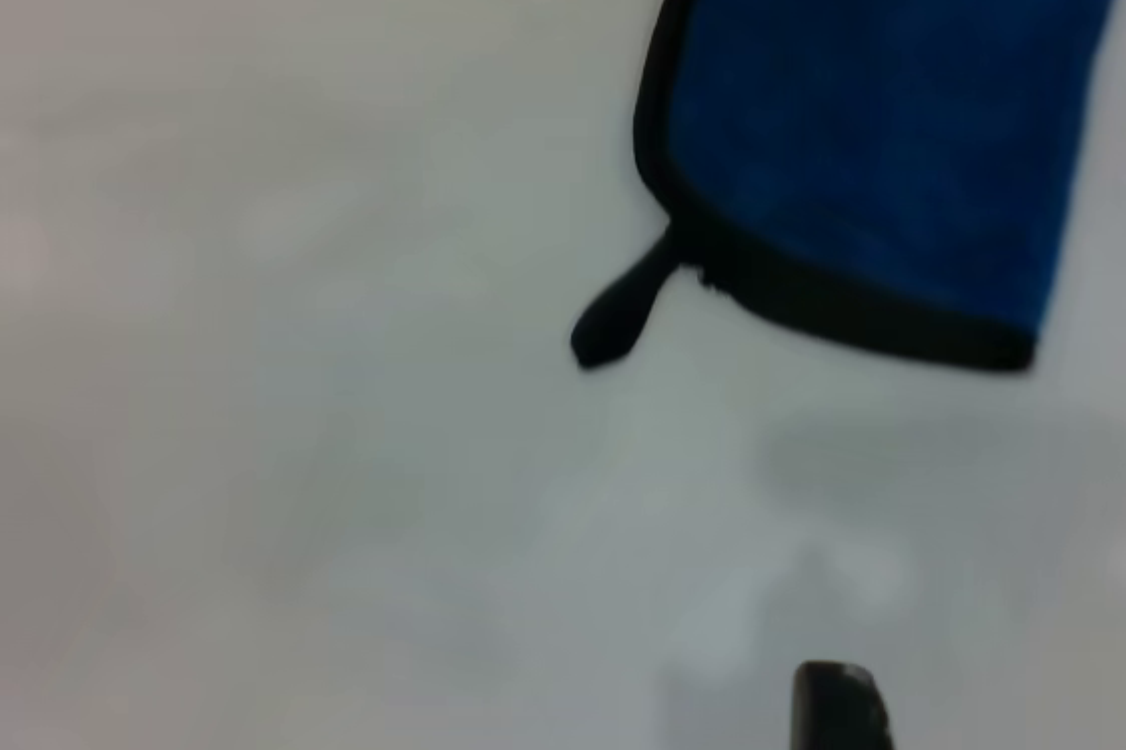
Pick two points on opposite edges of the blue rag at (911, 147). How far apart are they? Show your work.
Actual size ≈ 11.5 cm
Edges: (633, 145), (1078, 149)
Size in the image = √((1078 − 633)² + (149 − 145)²) = 445 px
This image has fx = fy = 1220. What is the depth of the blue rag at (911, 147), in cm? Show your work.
Distance = focal length × actual size ÷ size in the image = 1220 × 11.5 ÷ 445 = 31.5 cm
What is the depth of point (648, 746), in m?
0.315
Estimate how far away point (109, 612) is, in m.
0.326
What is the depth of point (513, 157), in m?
0.329
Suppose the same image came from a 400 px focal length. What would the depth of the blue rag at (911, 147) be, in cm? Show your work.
Distance = focal length × actual size ÷ size in the image = 400 × 11.5 ÷ 445 = 10.3 cm
